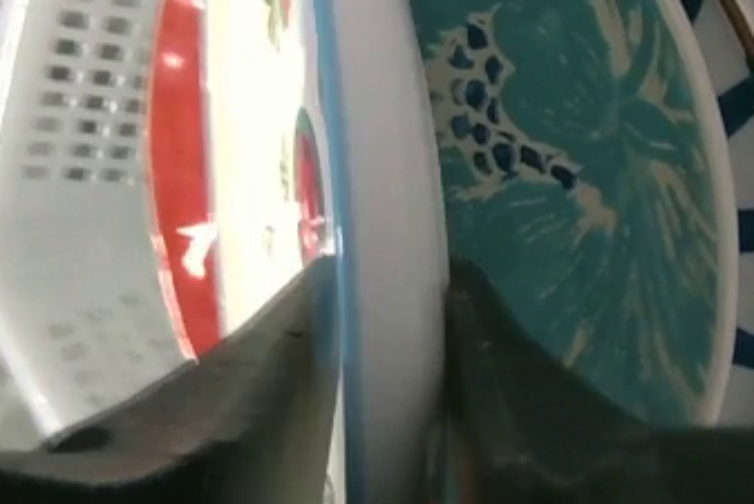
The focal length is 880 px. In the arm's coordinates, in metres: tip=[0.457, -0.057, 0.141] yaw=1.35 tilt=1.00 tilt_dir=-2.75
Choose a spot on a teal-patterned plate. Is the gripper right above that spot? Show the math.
Teal-patterned plate: pixel (580, 142)
Going straight down, the gripper lands at: (563, 237)
Error right in the image ≈ 0.005 m
Error up in the image ≈ 0.021 m
Image right, in the arm's axes = (cos(yaw), sin(yaw)) = (cos(1.35), sin(1.35)) = (0.219, 0.976)
Image up, in the arm's axes = (-sin(yaw), cos(yaw)) = (-0.976, 0.219)
Move = error right * image right + error up * image up = 0.005 * (0.219, 0.976) + 0.021 * (-0.976, 0.219) = (-0.019, 0.009) m
New position = tip + move = (0.457, -0.057) + (-0.019, 0.009) = (0.438, -0.048) m
Distance to move = sqrt((-0.019)^2 + 0.009^2) = 0.021 m
Lined up (within 0.02 m)? 0.021 >= 0.02, so no
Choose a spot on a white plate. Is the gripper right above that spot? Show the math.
White plate: pixel (352, 86)
Going straight down, the gripper lands at: (563, 237)
Error right in the image ≈ 0.015 m (measured in the arm's xy plane; from this camera angle, the point appears left of the landing spot)
Error up in the image ≈ 0.033 m
Image right, in the arm's axes = (cos(yaw), sin(yaw)) = (cos(1.35), sin(1.35)) = (0.219, 0.976)
Image up, in the arm's axes = (-sin(yaw), cos(yaw)) = (-0.976, 0.219)
Move = error right * image right + error up * image up = 0.015 * (0.219, 0.976) + 0.033 * (-0.976, 0.219) = (-0.029, 0.022) m
New position = tip + move = (0.457, -0.057) + (-0.029, 0.022) = (0.428, -0.035) m
Distance to move = sqrt((-0.029)^2 + 0.022^2) = 0.036 m
Lined up (within 0.02 m)? 0.036 >= 0.02, so no
